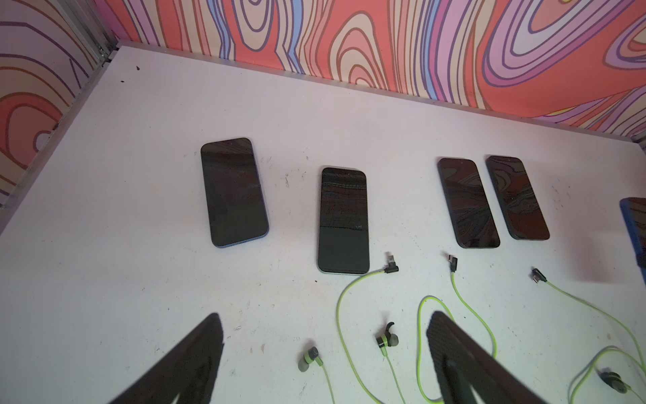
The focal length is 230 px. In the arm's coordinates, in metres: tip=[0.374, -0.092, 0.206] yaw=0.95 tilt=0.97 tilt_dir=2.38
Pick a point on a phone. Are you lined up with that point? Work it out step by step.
Phone: pixel (239, 222)
Where the gripper would land if lowered vertically: (291, 325)
Gap right in the image ≈ -0.075 m
Gap up in the image ≈ 0.112 m
Image right, in the arm's axes = (cos(yaw), sin(yaw)) = (cos(0.95), sin(0.95)) = (0.582, 0.813)
Image up, in the arm's axes = (-sin(yaw), cos(yaw)) = (-0.813, 0.582)
Move = gap right × image right + gap up × image up = -0.075 × (0.582, 0.813) + 0.112 × (-0.813, 0.582) = (-0.135, 0.004) m
Goal = tip + move = (0.374, -0.092) + (-0.135, 0.004) = (0.239, -0.088) m
Distance to move = √((-0.135)² + 0.004²) = 0.135 m
Lined up (within 0.02 m)? 0.135 ≥ 0.02, so no
